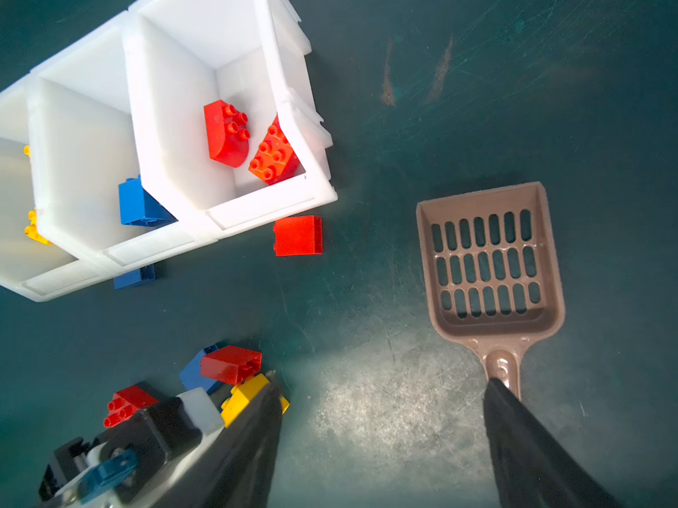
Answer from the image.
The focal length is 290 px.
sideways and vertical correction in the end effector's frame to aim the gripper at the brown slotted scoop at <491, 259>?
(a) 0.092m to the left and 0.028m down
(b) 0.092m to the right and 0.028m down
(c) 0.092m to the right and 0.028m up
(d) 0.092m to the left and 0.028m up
b

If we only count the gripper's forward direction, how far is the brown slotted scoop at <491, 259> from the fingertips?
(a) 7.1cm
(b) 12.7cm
b

